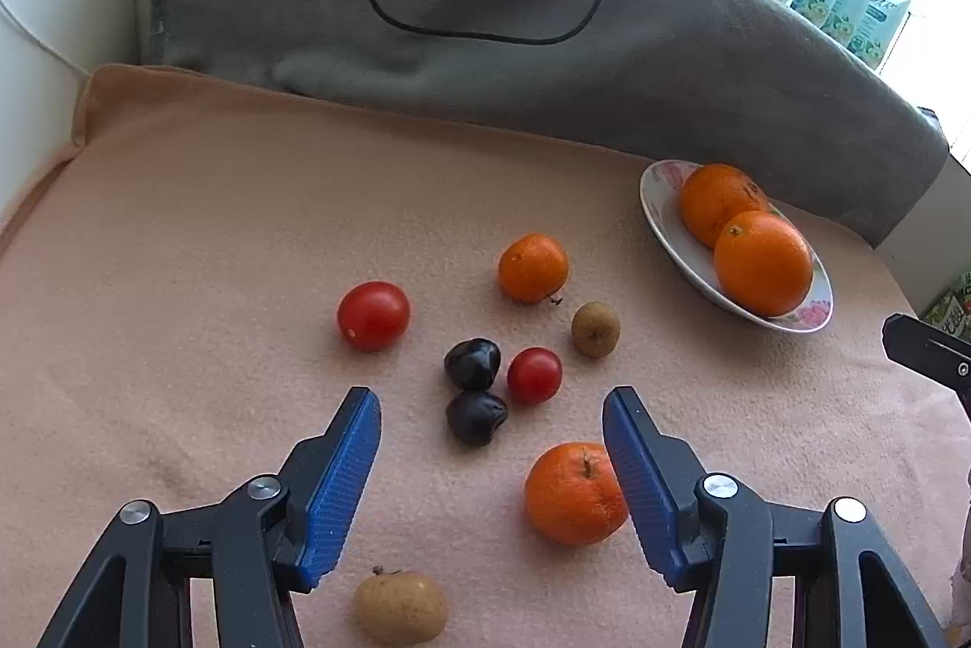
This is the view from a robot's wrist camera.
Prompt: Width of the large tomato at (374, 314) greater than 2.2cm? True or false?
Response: true

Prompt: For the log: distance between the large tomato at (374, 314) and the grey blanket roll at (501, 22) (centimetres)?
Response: 21.7cm

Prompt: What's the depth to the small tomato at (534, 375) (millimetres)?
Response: 198mm

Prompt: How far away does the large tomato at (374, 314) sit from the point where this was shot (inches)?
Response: 7.7in

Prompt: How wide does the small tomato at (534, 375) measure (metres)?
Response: 0.025m

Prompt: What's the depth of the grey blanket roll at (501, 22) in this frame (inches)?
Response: 11.2in

